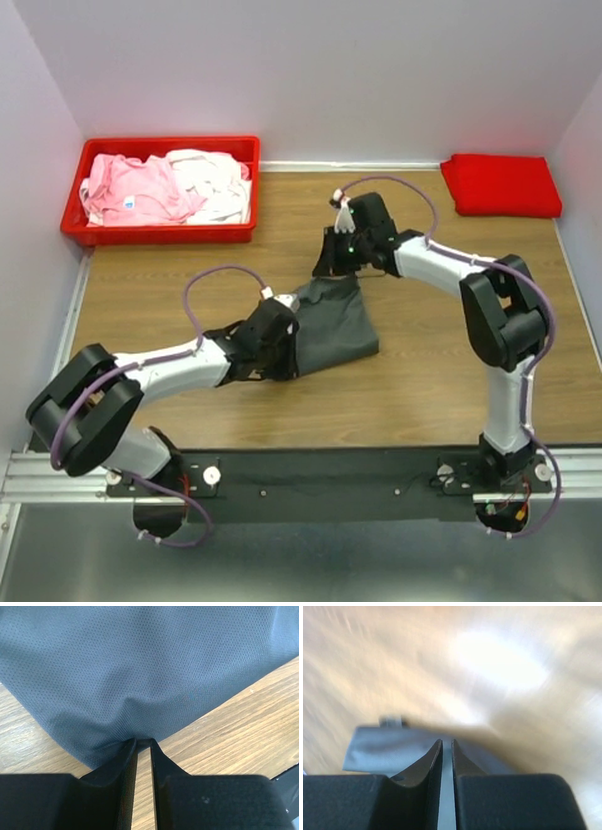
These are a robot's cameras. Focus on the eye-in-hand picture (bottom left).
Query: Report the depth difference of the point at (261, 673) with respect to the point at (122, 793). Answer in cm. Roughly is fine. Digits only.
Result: 7
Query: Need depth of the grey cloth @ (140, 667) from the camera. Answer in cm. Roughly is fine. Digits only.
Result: 11
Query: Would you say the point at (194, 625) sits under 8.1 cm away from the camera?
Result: No.
